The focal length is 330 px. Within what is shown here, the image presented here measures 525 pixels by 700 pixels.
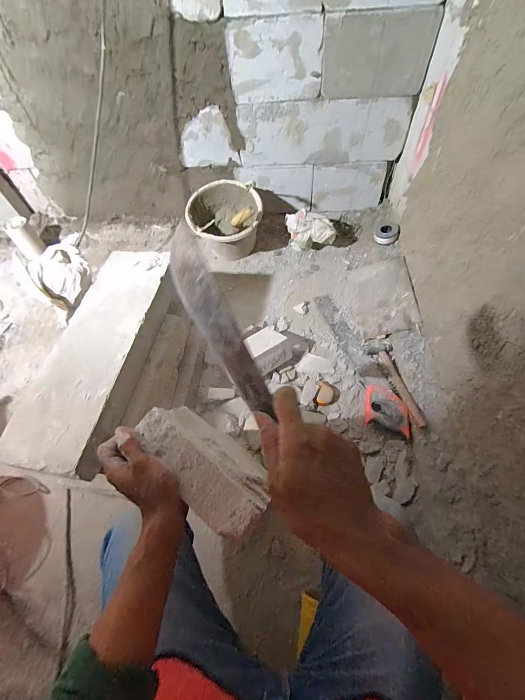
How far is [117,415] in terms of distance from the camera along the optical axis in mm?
698

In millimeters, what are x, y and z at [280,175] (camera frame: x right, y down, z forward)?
(68, -673, 1259)

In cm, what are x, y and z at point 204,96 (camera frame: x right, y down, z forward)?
(-18.9, -83.2, 106.6)

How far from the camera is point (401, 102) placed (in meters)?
1.055

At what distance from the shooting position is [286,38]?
0.932m

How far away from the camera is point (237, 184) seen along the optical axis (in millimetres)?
1213

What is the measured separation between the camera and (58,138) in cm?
118.6

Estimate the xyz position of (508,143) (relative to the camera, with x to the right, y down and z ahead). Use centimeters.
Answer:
(46.3, -39.0, 61.2)

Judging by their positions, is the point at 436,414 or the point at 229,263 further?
the point at 229,263

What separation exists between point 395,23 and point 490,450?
1.130m

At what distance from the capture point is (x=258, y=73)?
1.003m

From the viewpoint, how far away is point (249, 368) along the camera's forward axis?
11.99 inches

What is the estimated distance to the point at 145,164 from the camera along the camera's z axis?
1.254 metres

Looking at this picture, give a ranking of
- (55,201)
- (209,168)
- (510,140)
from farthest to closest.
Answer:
(55,201) → (209,168) → (510,140)

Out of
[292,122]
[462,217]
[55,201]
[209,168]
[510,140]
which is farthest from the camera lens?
[55,201]

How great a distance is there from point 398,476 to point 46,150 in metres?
1.627

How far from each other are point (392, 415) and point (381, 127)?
0.969m

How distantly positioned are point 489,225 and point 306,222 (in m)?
0.655

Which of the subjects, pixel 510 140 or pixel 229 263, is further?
pixel 229 263

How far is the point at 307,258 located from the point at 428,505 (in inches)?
36.67

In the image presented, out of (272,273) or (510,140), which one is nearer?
(510,140)

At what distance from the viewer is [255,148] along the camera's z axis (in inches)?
46.51

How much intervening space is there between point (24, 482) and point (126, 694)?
76.9 cm
